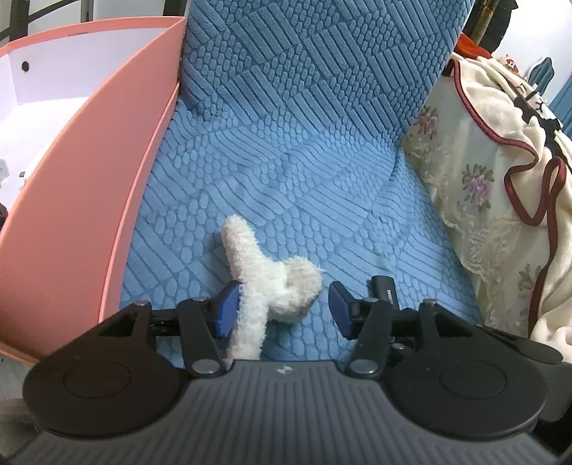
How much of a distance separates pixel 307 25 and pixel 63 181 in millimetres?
303

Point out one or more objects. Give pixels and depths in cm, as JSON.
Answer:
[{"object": "blue backrest", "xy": [315, 61], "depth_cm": 28.9}, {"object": "blue textured seat cushion", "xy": [286, 186], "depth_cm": 26.5}]

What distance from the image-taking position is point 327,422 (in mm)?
42

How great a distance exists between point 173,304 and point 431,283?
0.242 metres

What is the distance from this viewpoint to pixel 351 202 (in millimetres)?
279

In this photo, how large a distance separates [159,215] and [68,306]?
12.9 centimetres

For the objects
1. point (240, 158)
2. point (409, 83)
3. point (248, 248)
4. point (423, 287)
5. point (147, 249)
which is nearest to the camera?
point (248, 248)

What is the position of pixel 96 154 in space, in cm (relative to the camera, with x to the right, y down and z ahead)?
(-9.6, -3.6, 10.6)

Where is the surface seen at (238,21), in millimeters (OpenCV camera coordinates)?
(-56, -234, 238)

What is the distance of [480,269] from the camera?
9.57 inches

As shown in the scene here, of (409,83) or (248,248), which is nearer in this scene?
(248,248)

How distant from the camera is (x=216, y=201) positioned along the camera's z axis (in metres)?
0.229

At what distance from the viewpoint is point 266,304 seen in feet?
0.451

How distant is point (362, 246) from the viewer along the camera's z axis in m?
0.248

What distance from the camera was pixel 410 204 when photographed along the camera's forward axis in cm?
31.7

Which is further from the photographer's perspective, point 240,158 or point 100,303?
point 240,158

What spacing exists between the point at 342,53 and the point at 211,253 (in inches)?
11.26

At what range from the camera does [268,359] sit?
161mm
